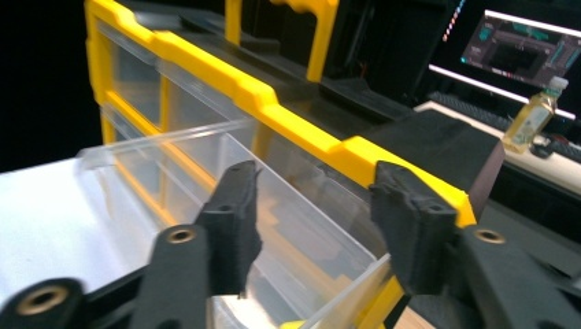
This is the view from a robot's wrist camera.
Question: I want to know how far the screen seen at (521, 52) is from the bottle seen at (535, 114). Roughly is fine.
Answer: Roughly 17 inches in a straight line.

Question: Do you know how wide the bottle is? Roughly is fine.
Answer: Roughly 3 inches.

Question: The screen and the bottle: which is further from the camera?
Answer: Probably the screen.

